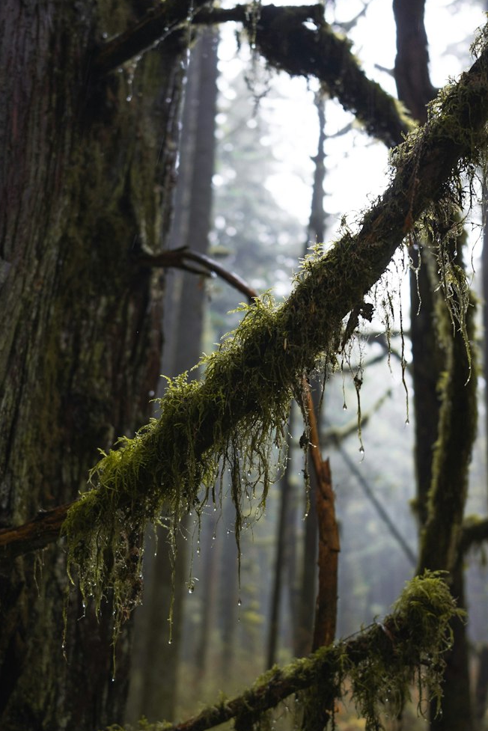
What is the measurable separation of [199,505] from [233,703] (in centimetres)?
65

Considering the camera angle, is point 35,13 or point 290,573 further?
point 290,573

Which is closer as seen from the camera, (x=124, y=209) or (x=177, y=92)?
(x=124, y=209)

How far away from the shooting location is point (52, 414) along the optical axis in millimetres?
2382

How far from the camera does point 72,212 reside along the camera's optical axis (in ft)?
8.45

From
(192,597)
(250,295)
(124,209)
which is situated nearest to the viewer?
(250,295)

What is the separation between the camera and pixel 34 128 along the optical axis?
2.46 meters

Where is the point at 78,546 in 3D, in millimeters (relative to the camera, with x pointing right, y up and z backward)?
(-434, -474, -1730)

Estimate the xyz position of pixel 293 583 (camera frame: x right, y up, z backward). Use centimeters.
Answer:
(120, -535, -1629)

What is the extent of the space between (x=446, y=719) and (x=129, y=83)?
13.5ft

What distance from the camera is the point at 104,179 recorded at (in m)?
2.79

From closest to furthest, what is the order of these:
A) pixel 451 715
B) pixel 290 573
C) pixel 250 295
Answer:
pixel 250 295 → pixel 451 715 → pixel 290 573

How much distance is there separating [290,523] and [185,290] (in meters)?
6.41

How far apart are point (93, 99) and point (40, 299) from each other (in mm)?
950

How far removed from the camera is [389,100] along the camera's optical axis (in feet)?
10.5

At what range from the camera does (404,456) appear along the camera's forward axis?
54.6 m

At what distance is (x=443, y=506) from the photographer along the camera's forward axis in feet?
8.65

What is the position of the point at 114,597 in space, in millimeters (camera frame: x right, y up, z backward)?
(-346, -621, -1762)

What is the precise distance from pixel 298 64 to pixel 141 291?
4.17 ft

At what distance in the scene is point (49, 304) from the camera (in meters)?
2.37

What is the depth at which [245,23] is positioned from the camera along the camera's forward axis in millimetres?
3017

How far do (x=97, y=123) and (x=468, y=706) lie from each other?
13.5ft

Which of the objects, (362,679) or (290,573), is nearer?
(362,679)
